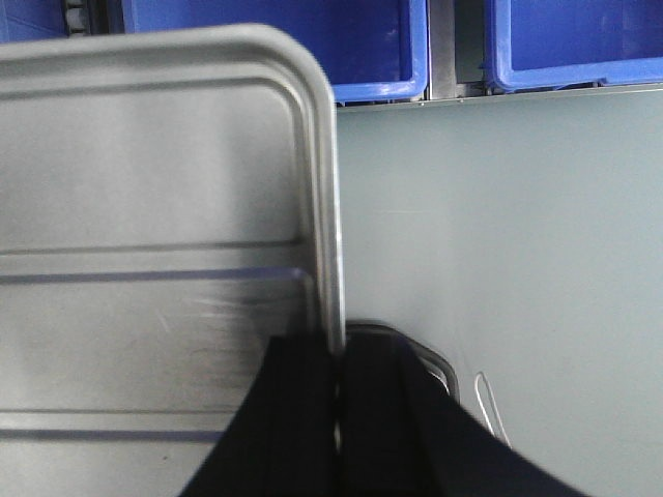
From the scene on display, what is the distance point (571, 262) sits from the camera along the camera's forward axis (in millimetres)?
928

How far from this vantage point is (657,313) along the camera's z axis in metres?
0.922

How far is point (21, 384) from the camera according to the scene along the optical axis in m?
0.137

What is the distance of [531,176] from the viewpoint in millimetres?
920

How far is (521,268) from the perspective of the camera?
3.066 feet

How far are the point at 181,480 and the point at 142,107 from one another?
0.318 feet

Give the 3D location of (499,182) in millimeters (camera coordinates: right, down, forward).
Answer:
(303, -86, 926)

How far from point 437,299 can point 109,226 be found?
87.3 cm

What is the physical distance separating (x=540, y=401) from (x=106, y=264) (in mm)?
980

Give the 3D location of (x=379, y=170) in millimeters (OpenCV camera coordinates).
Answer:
(88, -110, 939)

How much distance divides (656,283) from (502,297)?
0.875ft

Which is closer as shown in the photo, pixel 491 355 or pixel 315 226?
pixel 315 226

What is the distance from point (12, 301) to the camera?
0.430ft

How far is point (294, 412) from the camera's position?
8.3 centimetres

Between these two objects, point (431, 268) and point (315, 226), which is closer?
point (315, 226)

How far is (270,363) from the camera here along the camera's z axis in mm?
99

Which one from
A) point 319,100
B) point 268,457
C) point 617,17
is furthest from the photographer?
point 617,17
